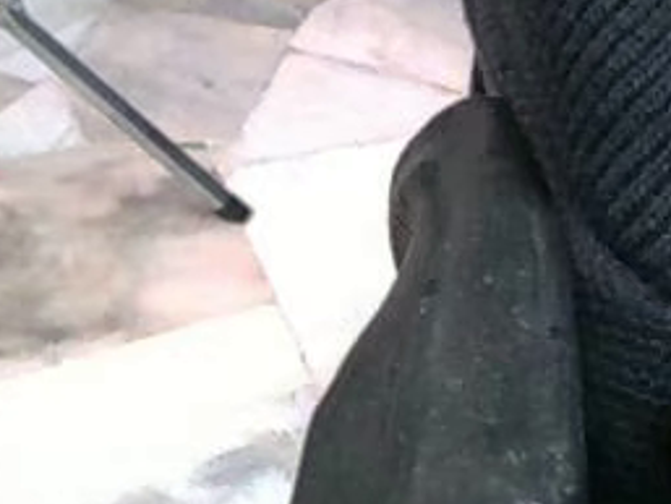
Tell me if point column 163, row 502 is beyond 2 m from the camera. No.
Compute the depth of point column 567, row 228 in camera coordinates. ~0.07 m.
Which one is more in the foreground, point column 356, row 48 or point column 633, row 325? Point column 633, row 325.
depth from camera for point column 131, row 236 ~1.25 m.
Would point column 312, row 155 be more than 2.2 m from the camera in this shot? No.
